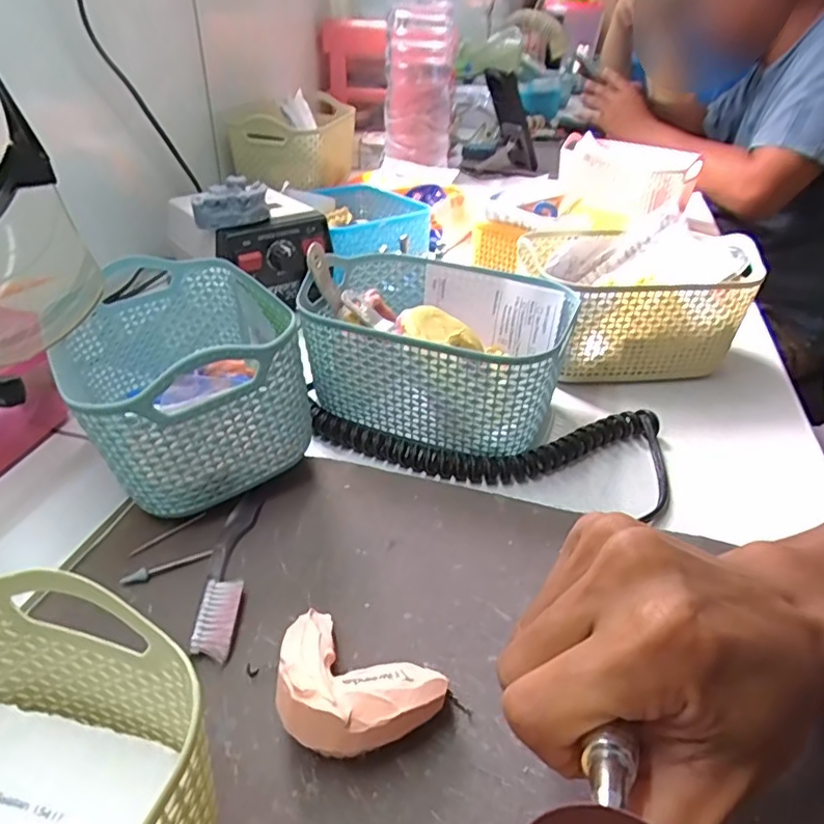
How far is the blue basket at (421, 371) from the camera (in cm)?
40.3
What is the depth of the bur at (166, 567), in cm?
29.4
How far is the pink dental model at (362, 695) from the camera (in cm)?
22.8
